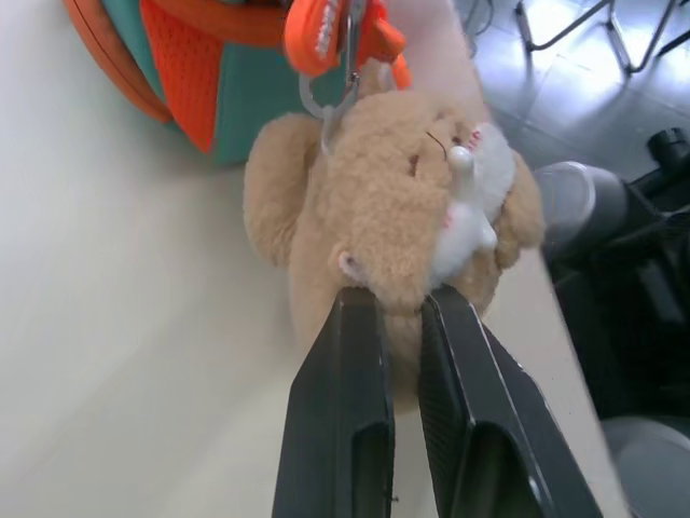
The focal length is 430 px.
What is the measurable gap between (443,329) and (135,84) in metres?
0.169

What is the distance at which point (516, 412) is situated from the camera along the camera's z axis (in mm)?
61

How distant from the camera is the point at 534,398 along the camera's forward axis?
6.3 centimetres

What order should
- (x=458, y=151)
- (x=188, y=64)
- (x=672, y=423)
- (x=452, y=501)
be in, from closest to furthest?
(x=452, y=501)
(x=458, y=151)
(x=188, y=64)
(x=672, y=423)

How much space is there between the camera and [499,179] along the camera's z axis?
103 millimetres

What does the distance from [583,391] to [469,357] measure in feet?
0.465

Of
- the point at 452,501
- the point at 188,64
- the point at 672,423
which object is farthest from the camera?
the point at 672,423

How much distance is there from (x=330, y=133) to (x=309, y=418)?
2.89 inches

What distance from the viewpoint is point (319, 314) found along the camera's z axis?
101 millimetres

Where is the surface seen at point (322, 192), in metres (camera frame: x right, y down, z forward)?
(-0.005, -0.016, 0.101)

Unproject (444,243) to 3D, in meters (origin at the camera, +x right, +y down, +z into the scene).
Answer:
(0.021, -0.004, 0.090)

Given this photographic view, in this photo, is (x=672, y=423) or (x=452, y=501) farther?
(x=672, y=423)

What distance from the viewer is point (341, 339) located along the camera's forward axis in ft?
0.233

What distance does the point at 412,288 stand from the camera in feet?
0.279

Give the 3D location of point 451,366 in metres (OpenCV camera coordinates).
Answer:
(0.017, 0.017, 0.067)

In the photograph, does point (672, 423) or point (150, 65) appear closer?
point (150, 65)

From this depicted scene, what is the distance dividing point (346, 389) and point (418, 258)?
0.034m

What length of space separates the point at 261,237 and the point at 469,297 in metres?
0.059

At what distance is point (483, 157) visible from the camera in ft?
0.331

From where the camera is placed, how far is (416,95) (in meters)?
0.101

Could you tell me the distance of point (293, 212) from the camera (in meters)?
0.120

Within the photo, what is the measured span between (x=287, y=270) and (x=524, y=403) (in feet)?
0.252
